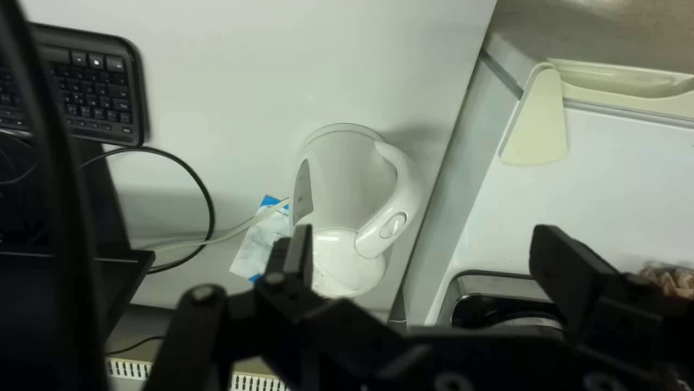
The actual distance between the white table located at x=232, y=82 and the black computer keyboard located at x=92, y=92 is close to 20.3 cm.
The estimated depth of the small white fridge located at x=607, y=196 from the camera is 51.0 cm.
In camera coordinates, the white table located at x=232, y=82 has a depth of 58.7 cm.
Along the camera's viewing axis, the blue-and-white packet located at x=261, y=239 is 75.2 cm out.
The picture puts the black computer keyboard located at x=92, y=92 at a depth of 57.9 cm.
